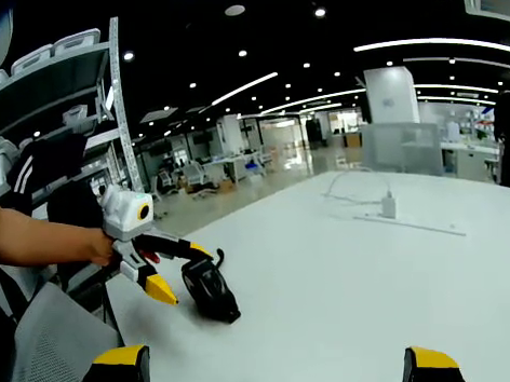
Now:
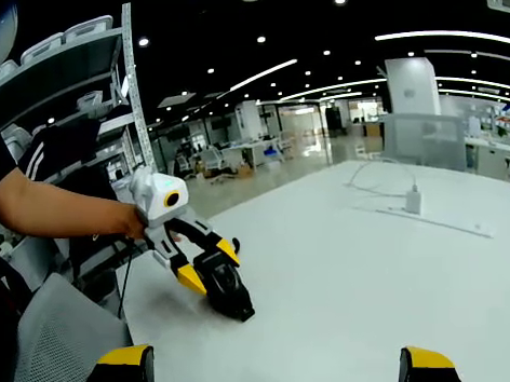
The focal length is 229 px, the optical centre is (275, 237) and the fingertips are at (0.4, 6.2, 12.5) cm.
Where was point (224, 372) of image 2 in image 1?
[215, 373]
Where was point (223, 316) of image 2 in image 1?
[211, 320]
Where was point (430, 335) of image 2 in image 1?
[420, 335]
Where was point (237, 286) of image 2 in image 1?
[223, 290]
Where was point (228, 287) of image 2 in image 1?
[215, 291]
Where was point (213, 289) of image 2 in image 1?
[201, 294]
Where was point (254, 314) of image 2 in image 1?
[240, 316]
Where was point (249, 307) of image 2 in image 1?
[235, 310]
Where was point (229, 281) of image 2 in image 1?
[216, 285]
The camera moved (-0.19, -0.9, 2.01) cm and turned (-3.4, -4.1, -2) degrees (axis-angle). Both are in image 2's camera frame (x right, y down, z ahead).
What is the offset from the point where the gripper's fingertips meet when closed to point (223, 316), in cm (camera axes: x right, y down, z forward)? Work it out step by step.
Match in image 1: (211, 320)
Lens distortion: too large to triangulate
Depth by eye: about 30.9 cm
Right of the camera: about -7.6 cm
Down from the camera: about 11.4 cm
From the fingertips = (right, down, depth) - fingertips = (-7.6, 11.4, 30.9) - (0.4, 6.2, 12.5) = (-8.0, 5.2, 18.4) cm
Between the fingers? no
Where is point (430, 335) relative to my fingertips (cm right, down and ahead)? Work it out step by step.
Match in image 1: (420, 335)
Lens distortion: too large to triangulate
Depth by eye: about 20.5 cm
Right of the camera: about 18.0 cm
Down from the camera: about 11.5 cm
From the fingertips = (right, down, depth) - fingertips = (18.0, 11.5, 20.5) - (0.4, 6.2, 12.5) = (17.6, 5.3, 8.0) cm
Between the fingers? no
